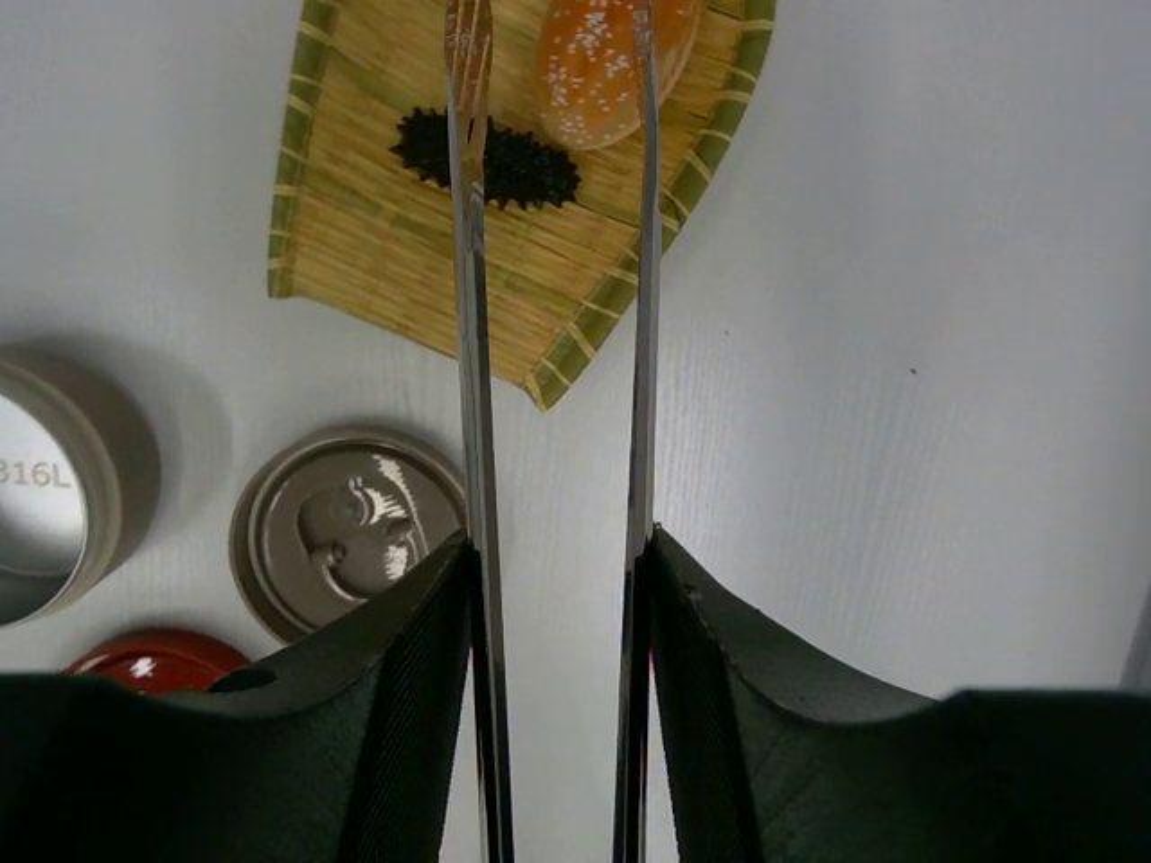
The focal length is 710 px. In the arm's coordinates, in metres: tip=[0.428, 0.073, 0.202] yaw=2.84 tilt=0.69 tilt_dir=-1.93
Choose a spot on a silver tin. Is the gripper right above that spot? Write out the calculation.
Silver tin: at (353, 504)
Spot straight below the gripper: (543, 409)
Offset right in the image ~ -0.089 m
Offset up in the image ~ -0.044 m
Image right, in the arm's axes = (cos(yaw), sin(yaw)) = (cos(2.84), sin(2.84)) = (-0.955, 0.297)
Image up, in the arm's axes = (-sin(yaw), cos(yaw)) = (-0.297, -0.955)
Move = offset right * image right + offset up * image up = -0.089 * (-0.955, 0.297) + (-0.044) * (-0.297, -0.955) = (0.098, 0.016) m
Goal = tip + move = (0.428, 0.073) + (0.098, 0.016) = (0.526, 0.089) m
Distance to move = sqrt(0.098**2 + 0.016**2) = 0.099 m
Lined up (within 0.02 m)? 0.099 >= 0.02, so no
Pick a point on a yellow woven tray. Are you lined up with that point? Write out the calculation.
Yellow woven tray: at (362, 232)
Spot straight below the gripper: (543, 409)
Offset right in the image ~ -0.074 m
Offset up in the image ~ 0.076 m
Image right, in the arm's axes = (cos(yaw), sin(yaw)) = (cos(2.84), sin(2.84)) = (-0.955, 0.297)
Image up, in the arm's axes = (-sin(yaw), cos(yaw)) = (-0.297, -0.955)
Move = offset right * image right + offset up * image up = -0.074 * (-0.955, 0.297) + 0.076 * (-0.297, -0.955) = (0.048, -0.095) m
Goal = tip + move = (0.428, 0.073) + (0.048, -0.095) = (0.476, -0.022) m
Distance to move = sqrt(0.048**2 + (-0.095)**2) = 0.106 m
Lined up (within 0.02 m)? 0.106 >= 0.02, so no
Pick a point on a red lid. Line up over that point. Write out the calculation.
Red lid: at (150, 660)
Spot straight below the gripper: (543, 409)
Offset right in the image ~ -0.191 m
Offset up in the image ~ -0.123 m
Image right, in the arm's axes = (cos(yaw), sin(yaw)) = (cos(2.84), sin(2.84)) = (-0.955, 0.297)
Image up, in the arm's axes = (-sin(yaw), cos(yaw)) = (-0.297, -0.955)
Move = offset right * image right + offset up * image up = -0.191 * (-0.955, 0.297) + (-0.123) * (-0.297, -0.955) = (0.219, 0.061) m
Goal = tip + move = (0.428, 0.073) + (0.219, 0.061) = (0.647, 0.134) m
Distance to move = sqrt(0.219**2 + 0.061**2) = 0.227 m
Lined up before moving (within 0.02 m)? 0.227 >= 0.02, so no
